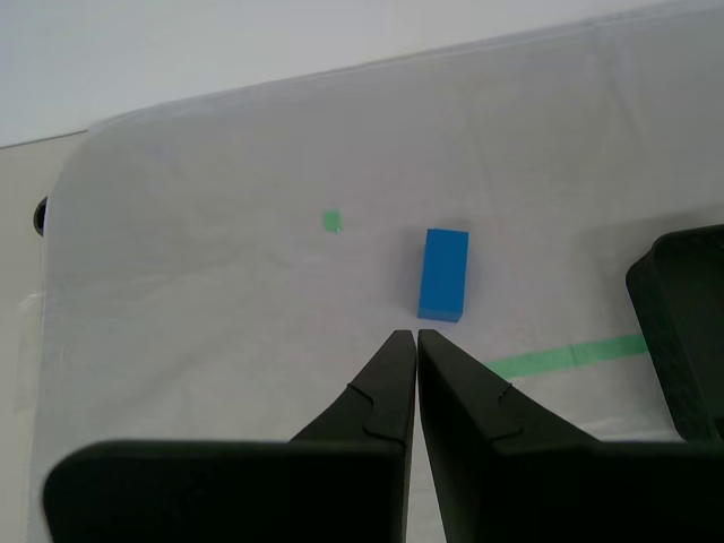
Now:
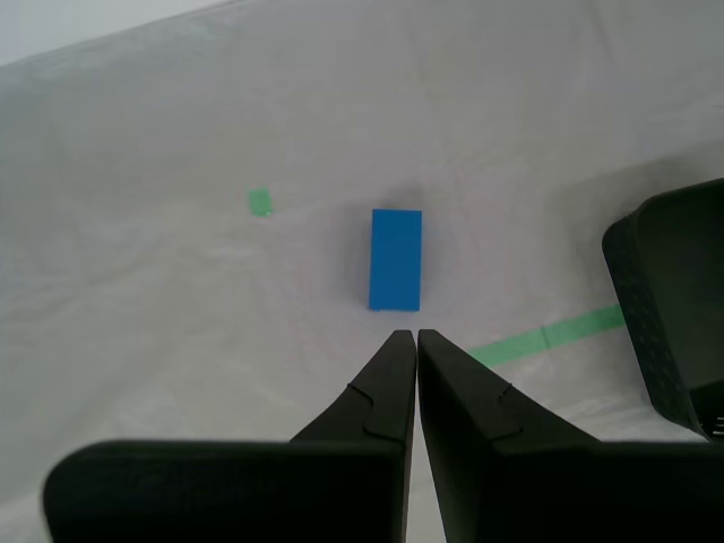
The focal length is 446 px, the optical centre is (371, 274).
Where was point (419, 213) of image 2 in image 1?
[466, 234]
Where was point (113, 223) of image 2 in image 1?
[208, 228]
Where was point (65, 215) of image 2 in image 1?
[171, 218]
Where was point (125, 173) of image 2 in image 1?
[224, 190]
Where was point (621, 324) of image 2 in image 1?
[644, 351]
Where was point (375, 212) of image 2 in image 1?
[429, 231]
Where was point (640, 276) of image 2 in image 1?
[659, 302]
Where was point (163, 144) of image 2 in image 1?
[258, 170]
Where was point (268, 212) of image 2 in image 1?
[337, 229]
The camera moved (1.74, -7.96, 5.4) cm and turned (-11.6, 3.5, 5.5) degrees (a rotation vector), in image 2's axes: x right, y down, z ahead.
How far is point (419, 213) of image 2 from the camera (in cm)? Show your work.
In image 1: (466, 234)
Lens distortion: small
With the camera's turn undone = (466, 234) rotated by (11.6, -3.5, -5.5) degrees = (432, 133)
Shift in y = 133 - 213 = -80 px
Pixels from centre = 133 - 274 = -141 px
Depth = (focal length * move down - pixels from centre * move ahead) / shift = (446 * (-7.96) - (-141) * 5.4) / (-80) = (-3550.16 - (-761.4)) / (-80) = -2788.76 / (-80) = 34.9 cm
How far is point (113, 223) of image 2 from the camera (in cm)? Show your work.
In image 1: (208, 228)
Lens distortion: small
With the camera's turn undone = (208, 228) rotated by (11.6, -3.5, -5.5) degrees = (161, 150)
Shift in y = 150 - 223 = -73 px
Pixels from centre = 150 - 274 = -124 px
Depth = (focal length * move down - pixels from centre * move ahead) / shift = (446 * (-7.96) - (-124) * 5.4) / (-73) = (-3550.16 - (-669.6)) / (-73) = -2880.56 / (-73) = 39.5 cm
